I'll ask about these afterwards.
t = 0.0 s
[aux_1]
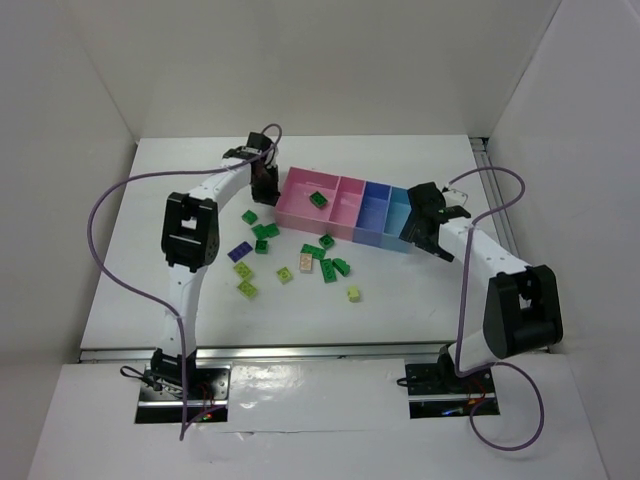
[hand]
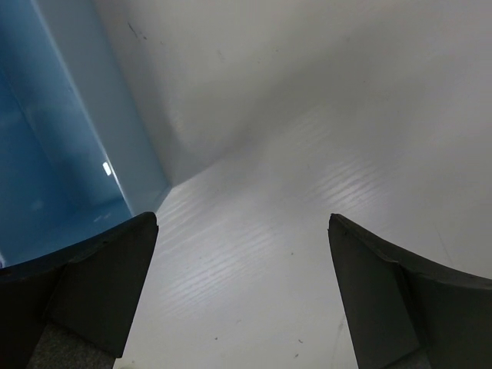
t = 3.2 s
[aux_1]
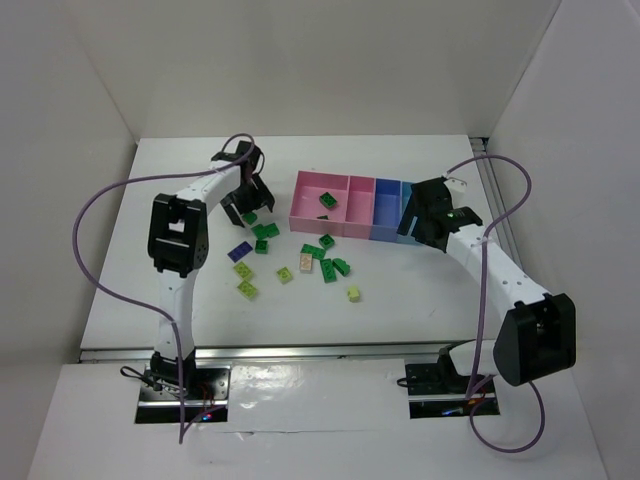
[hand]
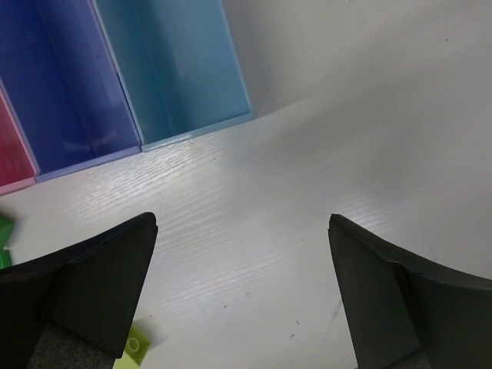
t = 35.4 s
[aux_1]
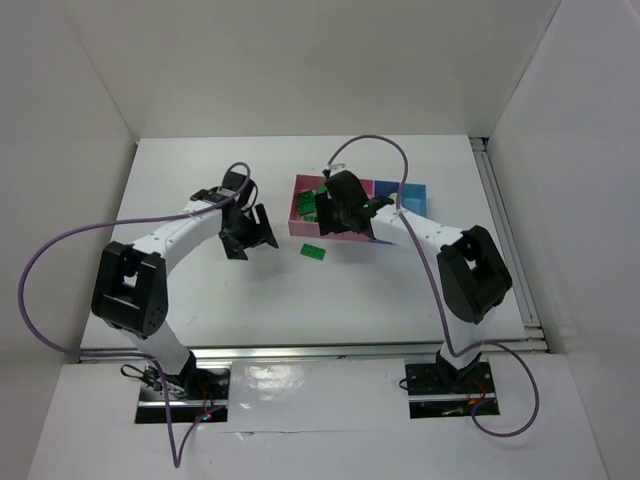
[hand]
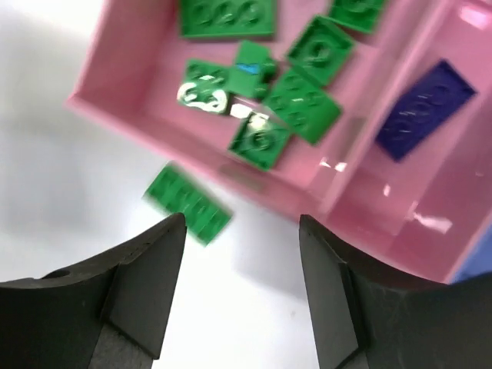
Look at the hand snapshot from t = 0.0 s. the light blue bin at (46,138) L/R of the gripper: left
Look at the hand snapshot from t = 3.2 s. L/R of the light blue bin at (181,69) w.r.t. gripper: left
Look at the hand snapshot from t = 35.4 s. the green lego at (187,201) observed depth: 8.9 in
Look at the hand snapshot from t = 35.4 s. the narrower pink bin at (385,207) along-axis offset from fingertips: 1.7 in
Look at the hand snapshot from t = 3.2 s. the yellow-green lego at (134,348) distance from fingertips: 8.6 in
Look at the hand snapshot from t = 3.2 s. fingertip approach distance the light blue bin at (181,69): 5.9 in
